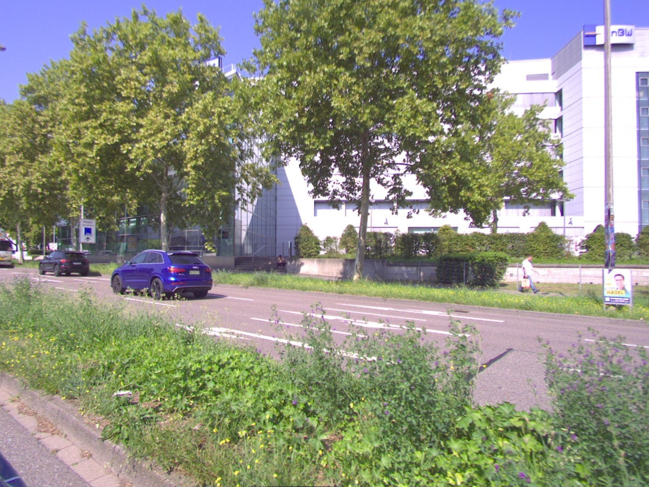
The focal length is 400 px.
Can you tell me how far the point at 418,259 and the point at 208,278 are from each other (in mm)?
18422

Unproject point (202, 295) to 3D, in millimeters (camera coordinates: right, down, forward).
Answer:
(-3613, 1489, 11719)

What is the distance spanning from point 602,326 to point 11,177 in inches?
1553

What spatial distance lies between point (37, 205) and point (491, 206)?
37.5 metres

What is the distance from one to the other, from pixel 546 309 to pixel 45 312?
11.6 meters

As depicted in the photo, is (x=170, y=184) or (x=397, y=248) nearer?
(x=397, y=248)

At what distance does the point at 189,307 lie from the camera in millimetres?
10848

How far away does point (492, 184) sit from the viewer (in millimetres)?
14642

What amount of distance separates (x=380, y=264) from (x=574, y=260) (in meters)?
12.4

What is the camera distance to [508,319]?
10.1 metres

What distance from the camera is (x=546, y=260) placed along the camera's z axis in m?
27.0

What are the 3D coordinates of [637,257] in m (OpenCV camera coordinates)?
(21.13, 0.95, 28.75)

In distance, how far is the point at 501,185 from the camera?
48.8ft

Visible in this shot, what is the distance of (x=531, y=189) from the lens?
35.6m

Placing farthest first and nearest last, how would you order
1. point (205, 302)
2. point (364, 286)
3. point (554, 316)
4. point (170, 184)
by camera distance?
point (170, 184) → point (364, 286) → point (205, 302) → point (554, 316)

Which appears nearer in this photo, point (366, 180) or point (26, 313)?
point (26, 313)

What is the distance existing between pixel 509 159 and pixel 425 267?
1184cm

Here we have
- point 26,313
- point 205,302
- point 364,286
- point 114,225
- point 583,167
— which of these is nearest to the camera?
point 26,313

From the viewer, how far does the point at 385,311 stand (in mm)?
11121

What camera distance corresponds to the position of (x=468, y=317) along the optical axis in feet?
34.1

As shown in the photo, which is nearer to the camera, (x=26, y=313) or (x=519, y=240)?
(x=26, y=313)

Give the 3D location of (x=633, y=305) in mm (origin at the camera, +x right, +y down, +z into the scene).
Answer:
(7755, 1522, 10700)

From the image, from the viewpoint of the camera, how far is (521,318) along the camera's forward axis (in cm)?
1056
